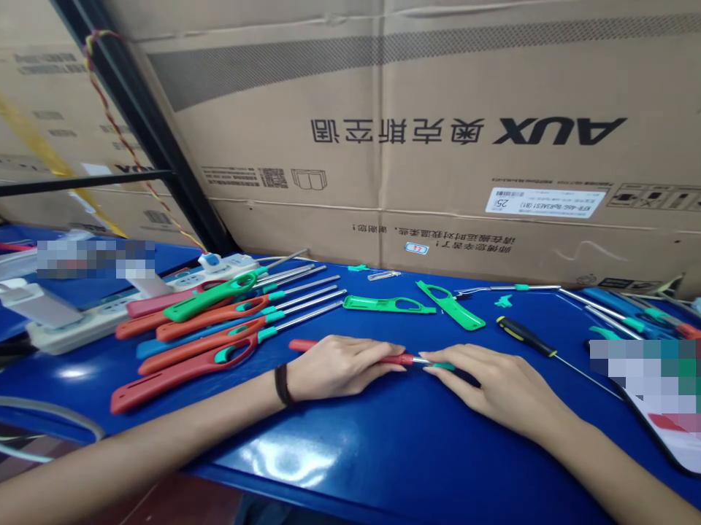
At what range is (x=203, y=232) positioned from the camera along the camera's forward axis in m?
0.571

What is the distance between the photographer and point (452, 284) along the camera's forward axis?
1.410ft

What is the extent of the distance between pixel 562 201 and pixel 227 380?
1.730ft

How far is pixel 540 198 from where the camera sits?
0.961 ft

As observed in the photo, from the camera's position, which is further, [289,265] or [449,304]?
[289,265]

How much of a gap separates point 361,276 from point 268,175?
289 millimetres

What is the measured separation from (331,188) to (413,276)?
26.5cm

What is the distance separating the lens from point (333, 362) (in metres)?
0.227

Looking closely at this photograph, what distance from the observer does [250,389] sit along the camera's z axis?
0.804 ft

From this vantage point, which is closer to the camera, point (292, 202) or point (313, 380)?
point (313, 380)

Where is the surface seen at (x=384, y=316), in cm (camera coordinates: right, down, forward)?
(5.5, 11.3, 36.1)

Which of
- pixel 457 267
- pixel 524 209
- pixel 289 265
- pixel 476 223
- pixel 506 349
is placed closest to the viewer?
pixel 506 349

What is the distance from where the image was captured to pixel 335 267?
514mm

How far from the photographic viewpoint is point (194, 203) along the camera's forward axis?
0.526m

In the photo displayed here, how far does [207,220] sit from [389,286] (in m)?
0.429

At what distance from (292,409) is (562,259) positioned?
477mm

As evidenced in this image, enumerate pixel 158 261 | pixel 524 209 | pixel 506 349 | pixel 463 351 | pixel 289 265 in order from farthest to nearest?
pixel 158 261 > pixel 289 265 > pixel 524 209 > pixel 506 349 > pixel 463 351

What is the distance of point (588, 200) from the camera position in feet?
0.896

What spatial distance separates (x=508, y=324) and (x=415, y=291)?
0.159 m

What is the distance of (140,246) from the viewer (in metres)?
0.587

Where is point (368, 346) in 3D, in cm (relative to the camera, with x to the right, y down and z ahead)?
(2.1, 11.6, 24.2)

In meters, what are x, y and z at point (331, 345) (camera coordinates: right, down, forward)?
(-0.017, 0.113, 0.246)

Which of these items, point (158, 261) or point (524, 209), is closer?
point (524, 209)
